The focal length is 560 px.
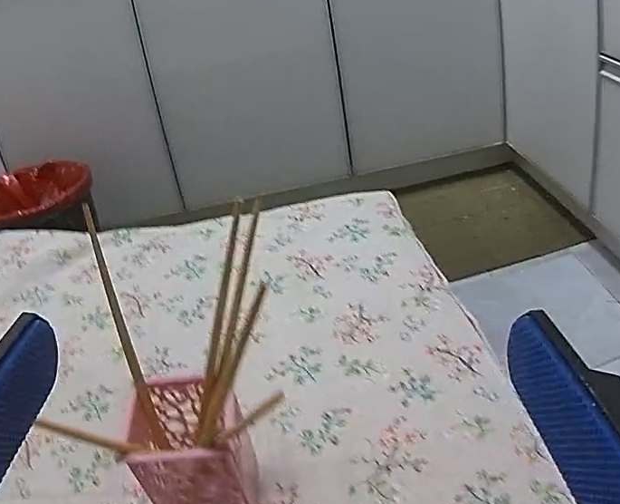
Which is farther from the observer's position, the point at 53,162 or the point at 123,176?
the point at 123,176

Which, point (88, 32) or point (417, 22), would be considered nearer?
point (88, 32)

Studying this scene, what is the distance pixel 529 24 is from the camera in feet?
3.397

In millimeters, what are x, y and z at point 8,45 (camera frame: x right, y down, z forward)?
(-643, -418, 1004)

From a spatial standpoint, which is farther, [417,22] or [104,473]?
[417,22]

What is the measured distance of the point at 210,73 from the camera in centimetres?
111.7

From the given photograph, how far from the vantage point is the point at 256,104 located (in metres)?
1.171

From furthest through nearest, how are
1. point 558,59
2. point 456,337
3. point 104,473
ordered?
1. point 558,59
2. point 456,337
3. point 104,473

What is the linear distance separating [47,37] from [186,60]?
0.307 metres

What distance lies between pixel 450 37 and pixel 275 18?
0.397m

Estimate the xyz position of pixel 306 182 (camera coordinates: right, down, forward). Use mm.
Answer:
(-8, -161, 1294)

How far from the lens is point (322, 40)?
1.117m

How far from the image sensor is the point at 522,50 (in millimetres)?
1096

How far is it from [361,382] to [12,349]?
41.4cm

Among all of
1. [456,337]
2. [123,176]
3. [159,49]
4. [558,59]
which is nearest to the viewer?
[456,337]

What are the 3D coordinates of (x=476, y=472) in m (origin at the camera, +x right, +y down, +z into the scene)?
(0.123, 0.167, 0.381)

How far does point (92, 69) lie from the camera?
1.066m

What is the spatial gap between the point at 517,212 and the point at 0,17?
3.989ft

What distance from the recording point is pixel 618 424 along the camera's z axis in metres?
0.076

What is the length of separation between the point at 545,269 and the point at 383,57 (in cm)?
56.7

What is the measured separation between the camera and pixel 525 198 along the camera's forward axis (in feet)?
4.102

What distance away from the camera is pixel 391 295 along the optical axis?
0.569 meters

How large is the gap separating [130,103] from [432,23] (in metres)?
0.682
